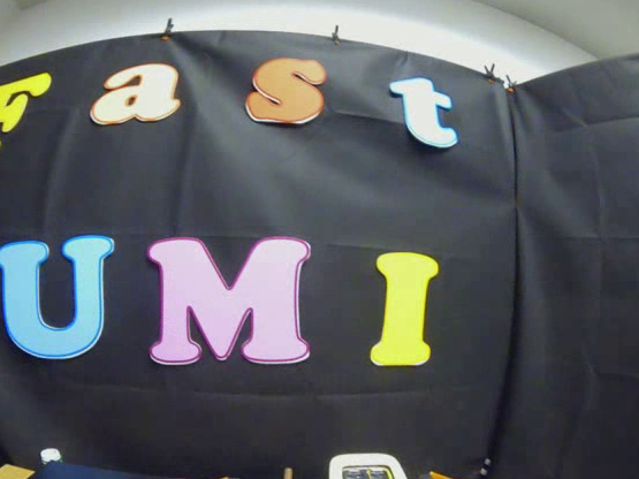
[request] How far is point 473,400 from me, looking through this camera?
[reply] Approx. 95.5 cm
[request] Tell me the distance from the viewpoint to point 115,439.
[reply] Approx. 72.4 cm
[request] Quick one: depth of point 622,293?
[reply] Approx. 74.2 cm
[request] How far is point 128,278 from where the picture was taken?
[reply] Approx. 83.2 cm
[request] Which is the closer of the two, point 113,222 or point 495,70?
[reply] Point 113,222
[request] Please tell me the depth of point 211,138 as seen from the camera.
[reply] Approx. 93.1 cm
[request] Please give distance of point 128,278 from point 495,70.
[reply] Approx. 150.9 cm
